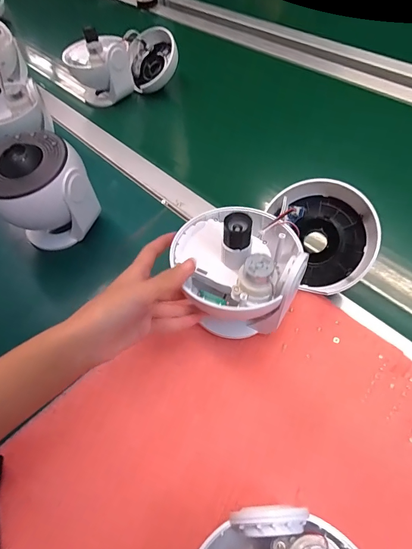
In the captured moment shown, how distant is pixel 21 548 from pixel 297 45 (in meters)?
0.95

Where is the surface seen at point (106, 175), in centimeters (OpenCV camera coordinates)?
(-15.2, -15.0, 51.8)

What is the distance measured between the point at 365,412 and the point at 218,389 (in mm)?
131

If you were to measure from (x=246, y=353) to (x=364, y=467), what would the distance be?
0.13 meters

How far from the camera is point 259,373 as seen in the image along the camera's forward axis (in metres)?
0.33

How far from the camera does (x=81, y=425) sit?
12.24 inches

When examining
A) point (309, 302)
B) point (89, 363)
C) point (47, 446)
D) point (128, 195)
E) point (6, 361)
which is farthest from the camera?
point (128, 195)

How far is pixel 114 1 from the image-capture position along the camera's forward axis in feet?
3.32

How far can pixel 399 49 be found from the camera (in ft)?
4.67

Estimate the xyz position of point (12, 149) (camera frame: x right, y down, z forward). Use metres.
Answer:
(-0.213, -0.138, 0.376)

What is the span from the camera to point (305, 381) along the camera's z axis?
1.055ft

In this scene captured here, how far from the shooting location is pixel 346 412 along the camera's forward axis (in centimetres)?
30.1

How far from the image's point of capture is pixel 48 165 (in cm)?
37.8

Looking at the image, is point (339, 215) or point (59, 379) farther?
point (339, 215)

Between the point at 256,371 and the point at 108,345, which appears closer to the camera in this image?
the point at 108,345

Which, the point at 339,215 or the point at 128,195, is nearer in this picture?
the point at 339,215

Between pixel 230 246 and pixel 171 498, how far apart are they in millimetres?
211

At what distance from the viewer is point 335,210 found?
36.8 centimetres

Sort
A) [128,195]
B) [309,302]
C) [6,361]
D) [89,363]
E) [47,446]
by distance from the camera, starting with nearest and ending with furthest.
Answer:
1. [6,361]
2. [89,363]
3. [47,446]
4. [309,302]
5. [128,195]

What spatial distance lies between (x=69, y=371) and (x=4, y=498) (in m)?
0.13

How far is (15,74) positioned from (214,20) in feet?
1.76

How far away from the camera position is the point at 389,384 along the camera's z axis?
31.0 cm

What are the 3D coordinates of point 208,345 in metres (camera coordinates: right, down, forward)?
(0.003, 0.071, 0.342)
